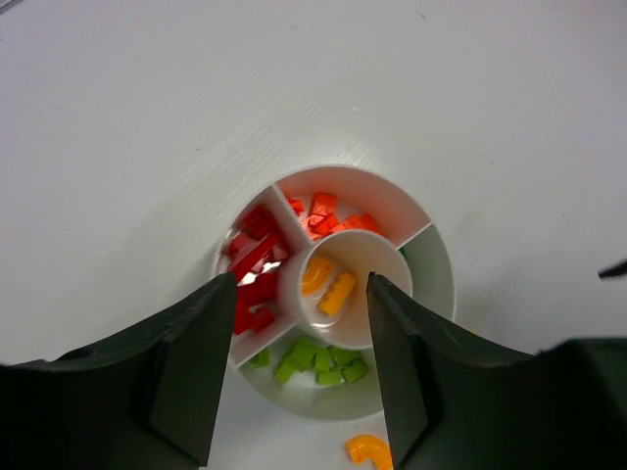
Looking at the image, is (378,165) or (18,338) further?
(378,165)

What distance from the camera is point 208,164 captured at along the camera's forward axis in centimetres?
30.6

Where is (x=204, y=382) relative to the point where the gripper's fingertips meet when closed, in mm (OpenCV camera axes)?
(-25, 23, -41)

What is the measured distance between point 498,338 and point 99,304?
1.098 feet

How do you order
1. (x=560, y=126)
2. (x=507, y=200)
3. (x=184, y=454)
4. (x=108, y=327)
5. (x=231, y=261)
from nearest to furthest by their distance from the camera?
(x=184, y=454) → (x=231, y=261) → (x=108, y=327) → (x=507, y=200) → (x=560, y=126)

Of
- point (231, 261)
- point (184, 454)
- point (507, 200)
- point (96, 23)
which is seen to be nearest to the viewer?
point (184, 454)

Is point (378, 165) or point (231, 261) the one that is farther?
point (378, 165)

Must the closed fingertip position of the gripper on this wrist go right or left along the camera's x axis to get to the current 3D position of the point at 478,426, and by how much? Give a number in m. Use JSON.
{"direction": "right", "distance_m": 0.030}

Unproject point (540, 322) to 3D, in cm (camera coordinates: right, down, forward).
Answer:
(21.4, 8.4, 36.6)

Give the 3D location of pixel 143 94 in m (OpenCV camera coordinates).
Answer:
(-0.137, -0.111, 0.301)

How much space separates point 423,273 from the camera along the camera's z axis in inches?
10.37

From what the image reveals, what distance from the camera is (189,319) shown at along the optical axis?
0.098 metres

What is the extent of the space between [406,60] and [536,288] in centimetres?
25.5

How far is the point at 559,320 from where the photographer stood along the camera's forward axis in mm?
372

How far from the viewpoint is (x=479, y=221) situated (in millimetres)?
365

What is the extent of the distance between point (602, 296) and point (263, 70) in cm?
40.2

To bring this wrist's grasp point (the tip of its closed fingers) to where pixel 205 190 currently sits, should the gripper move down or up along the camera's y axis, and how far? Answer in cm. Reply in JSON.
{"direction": "up", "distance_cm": 5.4}

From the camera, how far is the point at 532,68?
41.3cm

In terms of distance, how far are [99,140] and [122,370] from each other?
27.5cm

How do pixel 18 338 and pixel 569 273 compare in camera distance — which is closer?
pixel 18 338

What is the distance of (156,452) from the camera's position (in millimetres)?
79

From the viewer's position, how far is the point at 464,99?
382 millimetres

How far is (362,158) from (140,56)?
0.201 m

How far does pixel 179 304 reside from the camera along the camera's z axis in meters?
0.110

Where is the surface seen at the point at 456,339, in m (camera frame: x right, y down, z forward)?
(0.030, 0.022, 0.082)

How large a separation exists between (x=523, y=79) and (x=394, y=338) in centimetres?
41.5

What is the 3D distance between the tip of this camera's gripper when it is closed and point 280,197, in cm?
9.2
